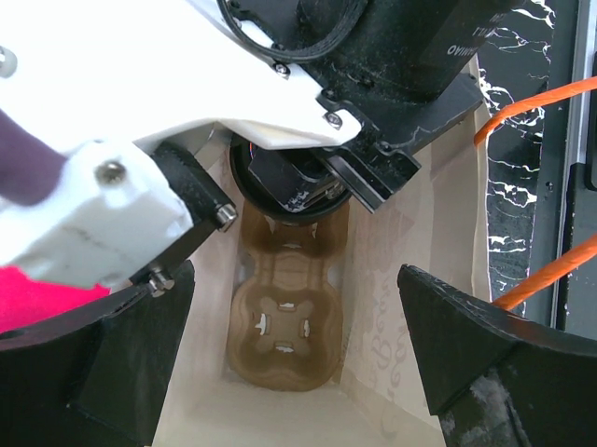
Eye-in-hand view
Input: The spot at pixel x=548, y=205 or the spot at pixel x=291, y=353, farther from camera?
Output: The spot at pixel x=548, y=205.
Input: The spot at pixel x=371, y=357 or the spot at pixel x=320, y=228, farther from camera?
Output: The spot at pixel x=320, y=228.
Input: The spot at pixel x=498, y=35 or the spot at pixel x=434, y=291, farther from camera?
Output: The spot at pixel x=498, y=35.
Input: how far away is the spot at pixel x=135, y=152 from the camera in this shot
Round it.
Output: 6 centimetres.
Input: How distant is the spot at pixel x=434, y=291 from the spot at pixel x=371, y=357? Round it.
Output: 15 centimetres.
